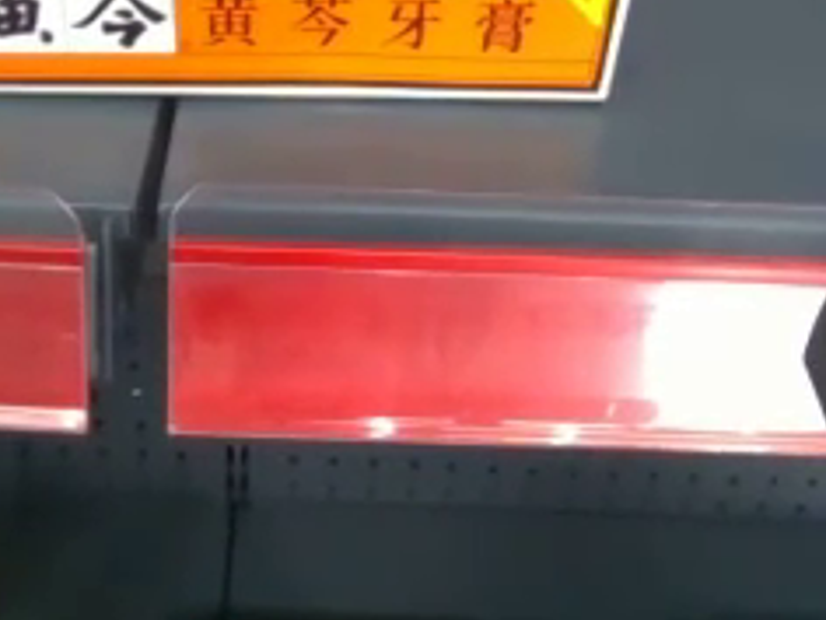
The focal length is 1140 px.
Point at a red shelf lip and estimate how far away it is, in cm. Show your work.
Position in the image: (407, 345)
Edges: (778, 452), (785, 259)
Span in the image = √((785 - 778)² + (452 - 259)²) = 193 px
Real span ≈ 4.2 cm
Depth = focal length × real span / span in the image = 1140 × 4.2 / 193 = 24.8 cm
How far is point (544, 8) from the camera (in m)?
0.257
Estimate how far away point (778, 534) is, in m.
0.726
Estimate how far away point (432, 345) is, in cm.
24.2
